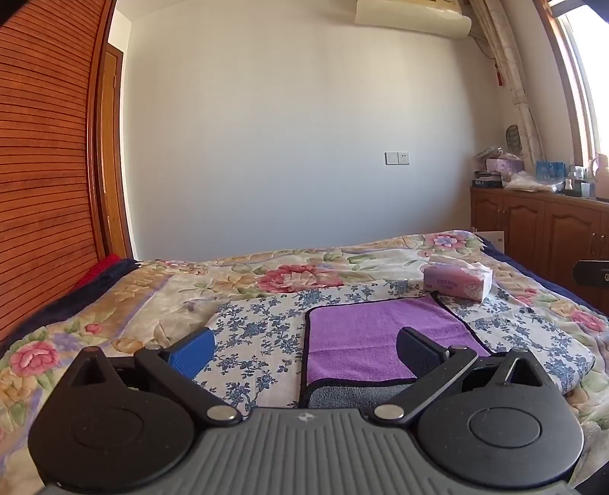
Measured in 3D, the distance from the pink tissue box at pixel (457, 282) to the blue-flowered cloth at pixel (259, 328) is forty-four centimetres.
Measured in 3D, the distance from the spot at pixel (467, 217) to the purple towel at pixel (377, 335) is one hundred eighty-four centimetres.
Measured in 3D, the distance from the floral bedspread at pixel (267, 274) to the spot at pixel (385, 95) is one hundred fifty-two centimetres.
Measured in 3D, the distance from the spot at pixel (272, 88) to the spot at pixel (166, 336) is one hundred sixty-nine centimetres.
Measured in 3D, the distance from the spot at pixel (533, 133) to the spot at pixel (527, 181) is forty-two centimetres.
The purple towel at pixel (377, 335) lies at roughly forty-six centimetres from the camera.
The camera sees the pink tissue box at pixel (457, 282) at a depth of fifty-eight centimetres.
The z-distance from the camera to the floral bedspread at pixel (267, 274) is ninety-four centimetres.
